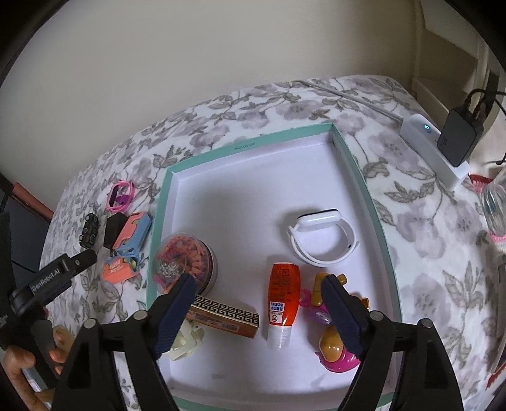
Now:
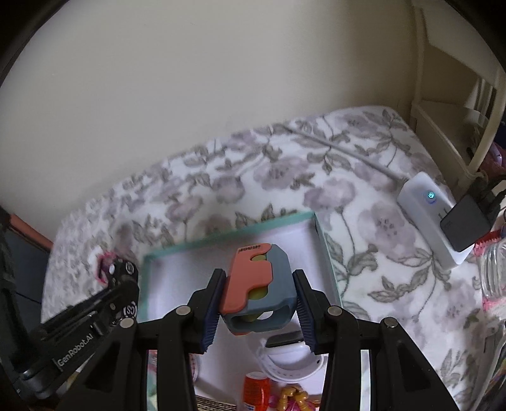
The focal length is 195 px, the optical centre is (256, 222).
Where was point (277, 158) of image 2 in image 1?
[297, 101]
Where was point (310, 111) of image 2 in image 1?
[322, 75]
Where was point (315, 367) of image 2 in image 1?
[347, 251]
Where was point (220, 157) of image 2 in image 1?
[245, 101]
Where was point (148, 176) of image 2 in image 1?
[170, 121]
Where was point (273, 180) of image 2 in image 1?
[294, 113]
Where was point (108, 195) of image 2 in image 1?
[124, 144]
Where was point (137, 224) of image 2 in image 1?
[157, 156]
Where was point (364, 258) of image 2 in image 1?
[377, 166]
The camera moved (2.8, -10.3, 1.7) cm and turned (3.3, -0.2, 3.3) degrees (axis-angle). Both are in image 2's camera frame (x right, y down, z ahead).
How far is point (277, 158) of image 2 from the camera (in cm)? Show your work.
Same point in image 1: (297, 101)
Lens distortion: too large to triangulate
Estimated depth ~ 28.3 cm
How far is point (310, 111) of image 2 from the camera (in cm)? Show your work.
Same point in image 1: (322, 75)
Lens distortion: too large to triangulate
Estimated depth ~ 32.1 cm
